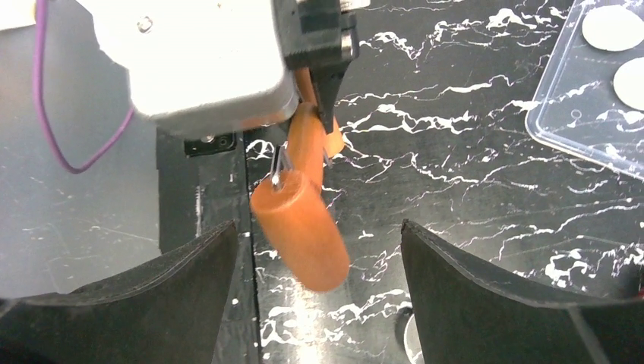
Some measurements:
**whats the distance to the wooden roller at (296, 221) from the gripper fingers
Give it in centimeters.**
1.7 centimeters from the fingertips.

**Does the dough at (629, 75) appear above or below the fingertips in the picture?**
In the picture, the dough at (629, 75) is above the fingertips.

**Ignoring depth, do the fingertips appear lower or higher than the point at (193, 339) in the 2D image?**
The fingertips are higher in the 2D image.

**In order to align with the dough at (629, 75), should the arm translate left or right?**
Right, I think.

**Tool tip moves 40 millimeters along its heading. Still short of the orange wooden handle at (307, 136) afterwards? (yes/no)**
Yes.

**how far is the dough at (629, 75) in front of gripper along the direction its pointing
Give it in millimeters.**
It's 245 millimeters.

